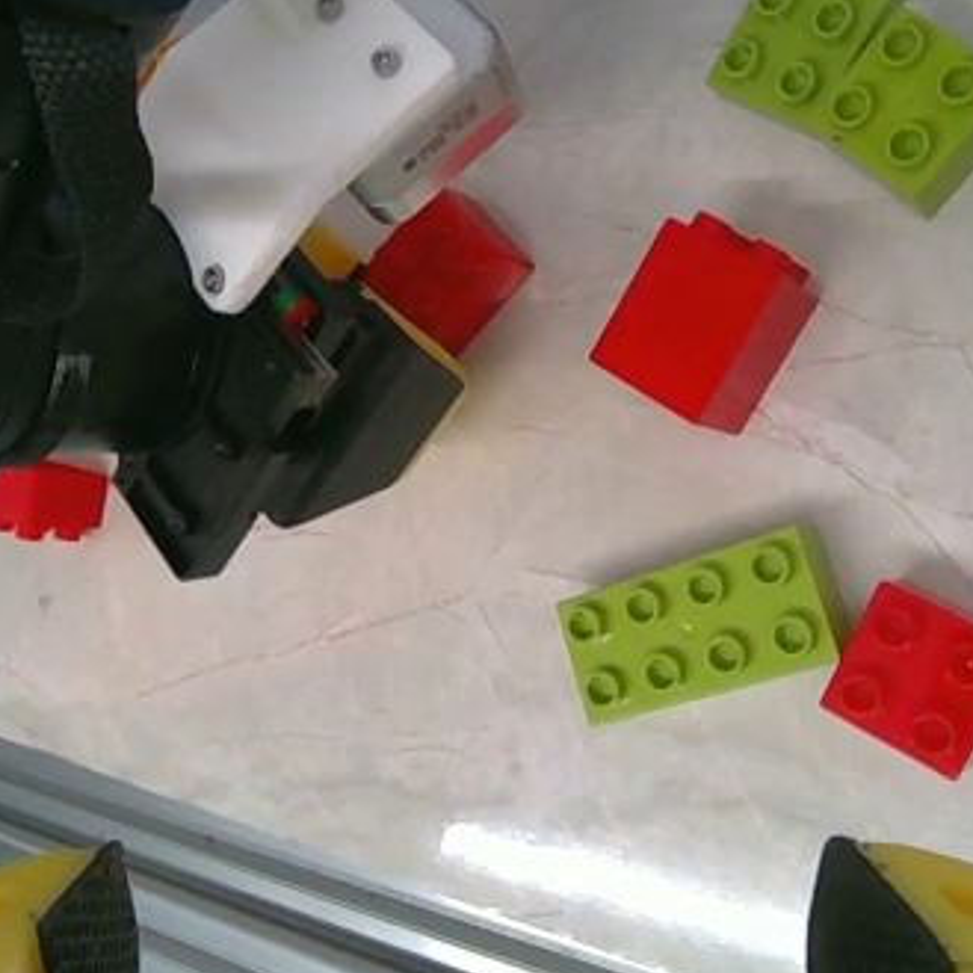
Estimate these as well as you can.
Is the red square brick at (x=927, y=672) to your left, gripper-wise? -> nope
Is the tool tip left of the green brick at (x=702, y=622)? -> yep
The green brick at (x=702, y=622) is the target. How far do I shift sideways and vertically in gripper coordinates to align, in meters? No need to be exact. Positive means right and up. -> [0.06, -0.08]
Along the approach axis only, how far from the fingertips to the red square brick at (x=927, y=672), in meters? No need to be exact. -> 0.13
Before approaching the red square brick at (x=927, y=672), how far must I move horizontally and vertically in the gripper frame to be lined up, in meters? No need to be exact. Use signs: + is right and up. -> [0.10, -0.07]
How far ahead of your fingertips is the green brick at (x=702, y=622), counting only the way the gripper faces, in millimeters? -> 159
